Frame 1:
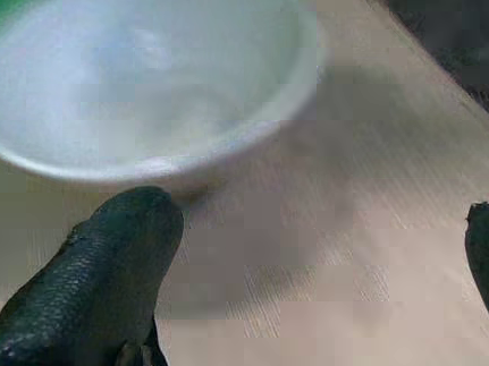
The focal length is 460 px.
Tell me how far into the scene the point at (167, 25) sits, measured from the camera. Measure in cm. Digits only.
27.2

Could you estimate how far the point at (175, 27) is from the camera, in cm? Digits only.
27.3

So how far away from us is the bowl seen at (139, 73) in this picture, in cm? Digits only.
27.6

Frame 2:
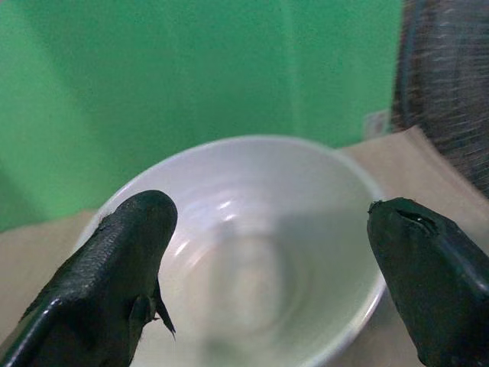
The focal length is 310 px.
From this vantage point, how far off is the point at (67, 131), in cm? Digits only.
24.8

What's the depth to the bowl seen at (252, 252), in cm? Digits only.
20.4

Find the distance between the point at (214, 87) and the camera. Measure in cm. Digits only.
24.2

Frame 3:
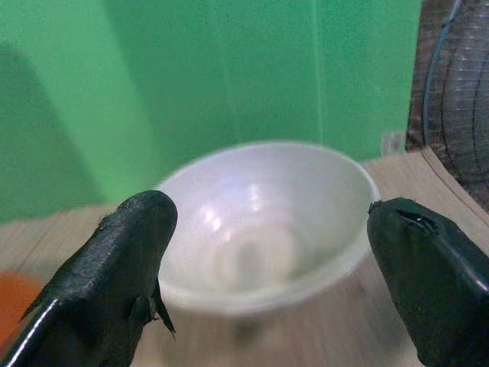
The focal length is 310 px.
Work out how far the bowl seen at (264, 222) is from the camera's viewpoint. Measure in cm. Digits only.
25.2

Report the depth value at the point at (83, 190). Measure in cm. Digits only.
31.3

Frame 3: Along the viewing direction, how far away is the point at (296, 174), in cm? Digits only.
23.8

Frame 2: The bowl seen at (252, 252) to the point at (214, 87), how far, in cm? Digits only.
12.9

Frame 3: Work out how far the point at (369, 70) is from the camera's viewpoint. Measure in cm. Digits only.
25.9

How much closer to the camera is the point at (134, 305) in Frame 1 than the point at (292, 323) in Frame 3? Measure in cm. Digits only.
11.7

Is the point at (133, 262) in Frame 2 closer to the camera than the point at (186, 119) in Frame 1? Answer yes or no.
Yes

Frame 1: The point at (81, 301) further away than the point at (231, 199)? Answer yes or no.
No

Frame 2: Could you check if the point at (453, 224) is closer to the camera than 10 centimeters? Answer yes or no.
Yes

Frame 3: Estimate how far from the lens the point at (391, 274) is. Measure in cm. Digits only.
8.8

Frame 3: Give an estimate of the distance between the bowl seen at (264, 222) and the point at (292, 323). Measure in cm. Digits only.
8.2

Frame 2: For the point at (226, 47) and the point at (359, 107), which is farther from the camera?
point at (359, 107)

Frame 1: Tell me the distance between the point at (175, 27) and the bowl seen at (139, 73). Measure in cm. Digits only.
3.4

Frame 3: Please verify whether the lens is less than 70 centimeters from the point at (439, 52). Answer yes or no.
Yes

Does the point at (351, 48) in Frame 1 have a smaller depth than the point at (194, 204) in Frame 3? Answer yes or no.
No

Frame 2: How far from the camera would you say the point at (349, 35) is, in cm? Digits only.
23.3

